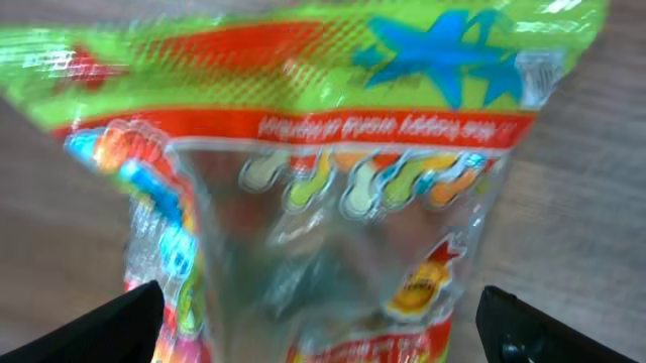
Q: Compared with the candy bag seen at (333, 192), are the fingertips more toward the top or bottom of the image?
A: Bottom
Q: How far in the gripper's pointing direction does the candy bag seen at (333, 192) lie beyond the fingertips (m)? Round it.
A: Approximately 0.02m
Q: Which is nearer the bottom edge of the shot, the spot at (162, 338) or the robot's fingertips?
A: The spot at (162, 338)
